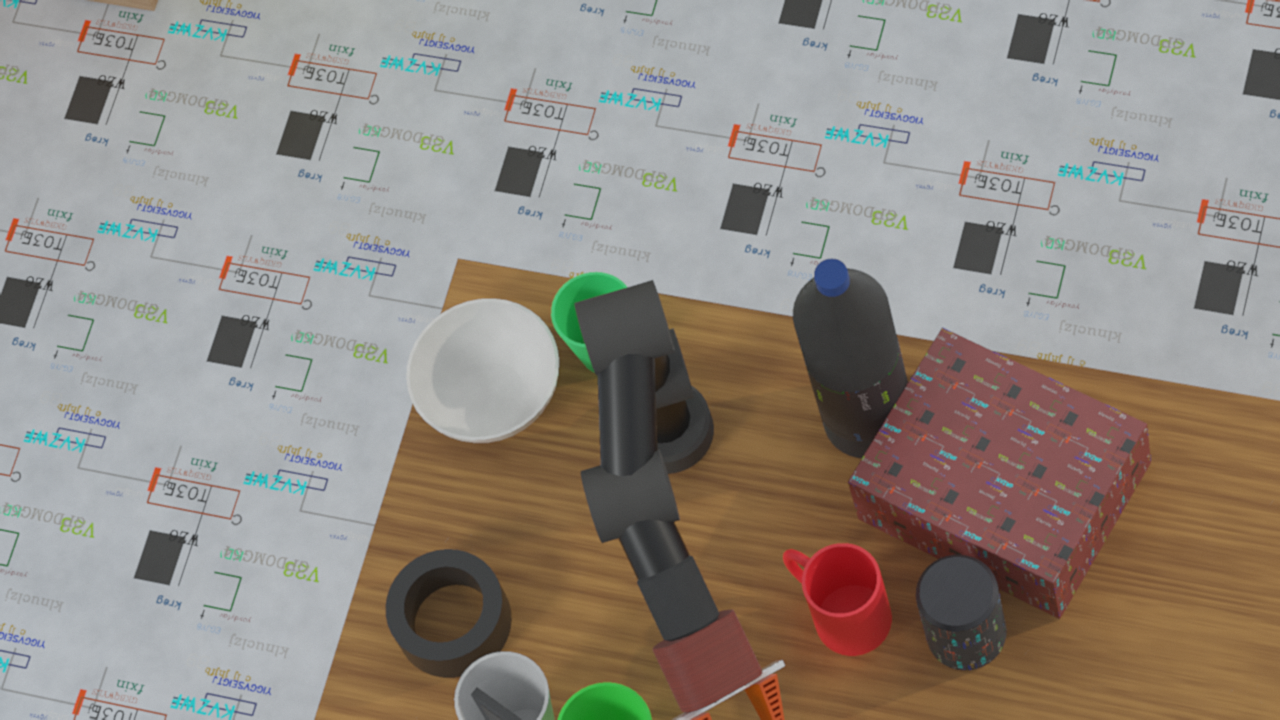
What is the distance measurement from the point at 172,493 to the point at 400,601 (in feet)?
3.140

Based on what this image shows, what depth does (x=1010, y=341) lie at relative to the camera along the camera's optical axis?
4316mm

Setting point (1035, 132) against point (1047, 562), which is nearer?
point (1047, 562)

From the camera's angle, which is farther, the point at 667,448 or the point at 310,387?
the point at 310,387

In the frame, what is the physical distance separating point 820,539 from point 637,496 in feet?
0.979

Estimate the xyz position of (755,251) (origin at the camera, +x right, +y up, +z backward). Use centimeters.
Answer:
(13.6, 12.8, -441.8)

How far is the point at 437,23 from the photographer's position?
462.3cm

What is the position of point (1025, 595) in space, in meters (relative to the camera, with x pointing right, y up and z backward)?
(0.354, -0.217, -3.443)

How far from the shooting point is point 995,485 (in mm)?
3416

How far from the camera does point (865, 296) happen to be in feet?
10.903

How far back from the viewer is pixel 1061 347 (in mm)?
4302

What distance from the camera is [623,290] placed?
129.50 inches

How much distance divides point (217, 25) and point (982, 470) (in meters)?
1.593

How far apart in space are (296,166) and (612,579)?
3.900 feet

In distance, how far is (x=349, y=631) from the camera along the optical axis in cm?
356.1

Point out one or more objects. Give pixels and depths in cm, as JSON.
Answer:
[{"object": "bottle", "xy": [849, 353], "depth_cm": 333.8}, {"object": "can", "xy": [961, 612], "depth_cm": 335.1}]

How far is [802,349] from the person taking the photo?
3.383 metres

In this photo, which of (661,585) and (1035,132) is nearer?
(661,585)
